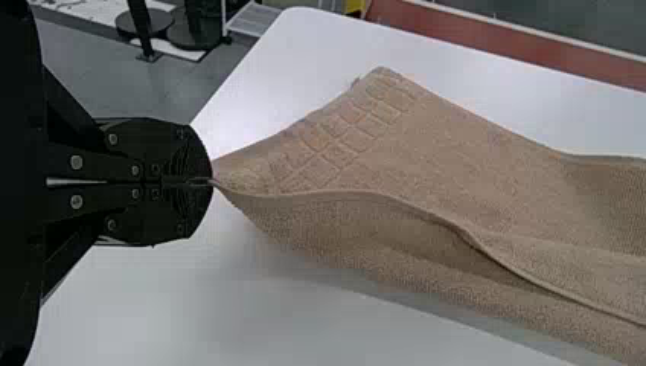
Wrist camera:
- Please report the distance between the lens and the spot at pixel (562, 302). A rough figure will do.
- Roughly 10 in
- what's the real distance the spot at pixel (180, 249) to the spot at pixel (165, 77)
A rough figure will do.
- Roughly 67 in
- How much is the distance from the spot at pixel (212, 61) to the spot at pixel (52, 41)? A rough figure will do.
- Roughly 33 in
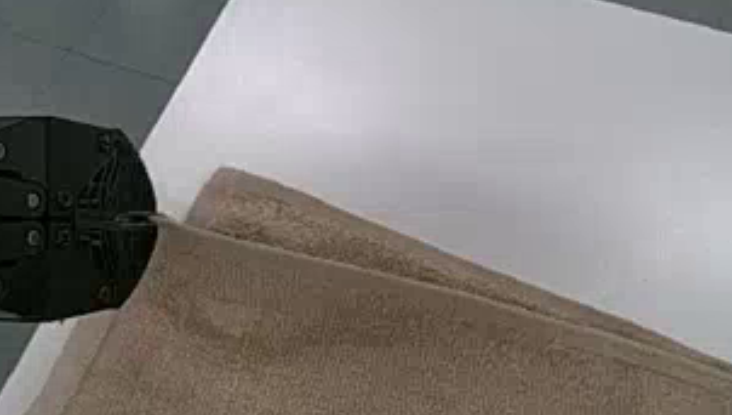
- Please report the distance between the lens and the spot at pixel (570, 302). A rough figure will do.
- Roughly 10 in
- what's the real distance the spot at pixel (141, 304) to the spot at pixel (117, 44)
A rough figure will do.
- Roughly 53 in
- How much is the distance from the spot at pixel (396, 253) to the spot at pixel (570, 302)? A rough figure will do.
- Roughly 3 in
